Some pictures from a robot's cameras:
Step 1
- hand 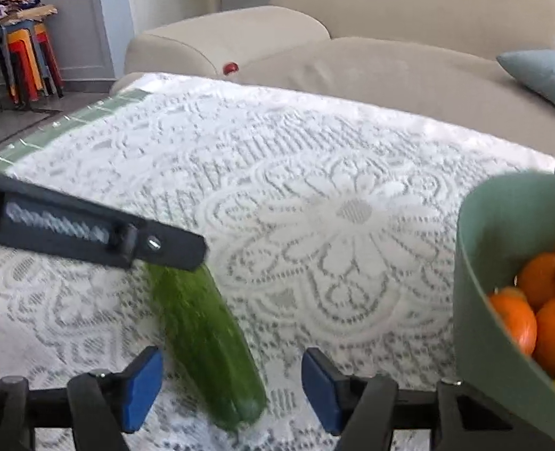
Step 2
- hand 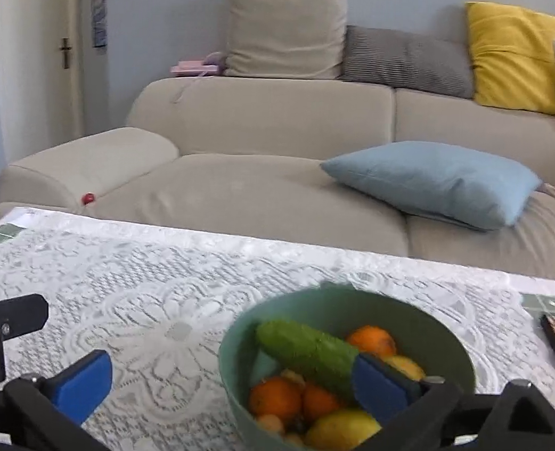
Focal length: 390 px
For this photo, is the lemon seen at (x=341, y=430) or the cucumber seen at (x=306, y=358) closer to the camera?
the lemon

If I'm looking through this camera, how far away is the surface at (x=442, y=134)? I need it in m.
roughly 1.275 metres

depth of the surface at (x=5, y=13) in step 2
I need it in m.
roughly 1.902 metres

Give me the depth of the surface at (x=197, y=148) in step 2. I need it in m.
roughly 1.436 metres

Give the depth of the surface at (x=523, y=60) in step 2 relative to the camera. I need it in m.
roughly 1.178 metres

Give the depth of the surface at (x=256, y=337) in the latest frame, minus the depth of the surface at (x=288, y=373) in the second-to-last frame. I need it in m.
0.117 metres

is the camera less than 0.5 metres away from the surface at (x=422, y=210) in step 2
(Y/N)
N

